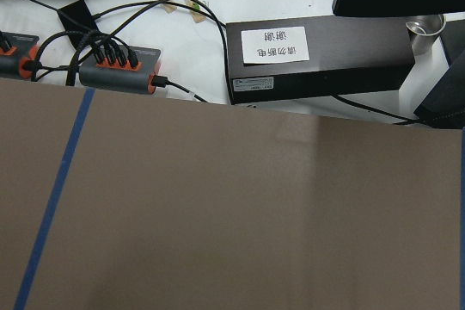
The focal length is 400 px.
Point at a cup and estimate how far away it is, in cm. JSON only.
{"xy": [425, 27], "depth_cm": 51.4}
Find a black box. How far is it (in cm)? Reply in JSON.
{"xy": [357, 54], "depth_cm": 48.7}
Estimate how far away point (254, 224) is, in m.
0.382
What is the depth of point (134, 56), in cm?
51.2
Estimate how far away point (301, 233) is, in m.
0.380
